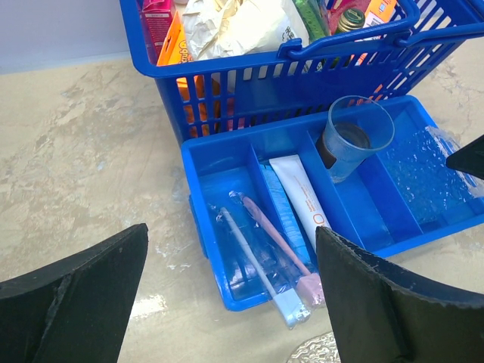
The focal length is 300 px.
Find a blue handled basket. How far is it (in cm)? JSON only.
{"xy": [281, 85], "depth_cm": 32.4}
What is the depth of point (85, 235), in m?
0.373
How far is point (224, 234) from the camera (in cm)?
38.3
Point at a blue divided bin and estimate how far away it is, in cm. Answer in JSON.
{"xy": [367, 209], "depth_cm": 42.6}
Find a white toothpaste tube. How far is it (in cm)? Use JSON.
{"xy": [288, 168], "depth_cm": 42.8}
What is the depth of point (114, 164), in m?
0.421
